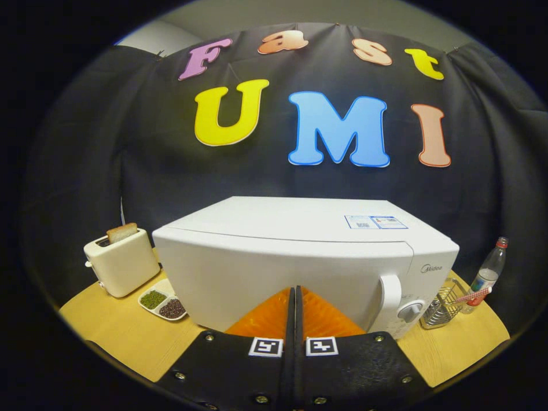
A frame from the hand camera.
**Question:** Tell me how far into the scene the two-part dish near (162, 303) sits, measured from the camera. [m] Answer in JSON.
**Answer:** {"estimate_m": 0.33}

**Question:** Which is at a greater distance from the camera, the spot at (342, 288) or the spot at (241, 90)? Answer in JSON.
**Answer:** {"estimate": "spot at (241, 90)"}

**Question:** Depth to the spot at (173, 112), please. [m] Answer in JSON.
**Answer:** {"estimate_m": 0.64}

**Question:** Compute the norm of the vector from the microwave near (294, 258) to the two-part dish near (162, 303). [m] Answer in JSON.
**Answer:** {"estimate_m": 0.39}

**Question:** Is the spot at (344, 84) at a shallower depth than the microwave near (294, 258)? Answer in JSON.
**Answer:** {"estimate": false}

